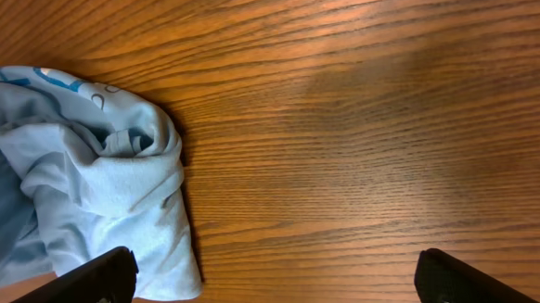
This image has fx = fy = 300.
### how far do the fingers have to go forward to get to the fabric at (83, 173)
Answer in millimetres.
That'd be 126 mm.

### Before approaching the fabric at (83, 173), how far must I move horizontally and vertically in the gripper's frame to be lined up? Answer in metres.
It's 0.145 m left and 0.036 m down in the gripper's frame.

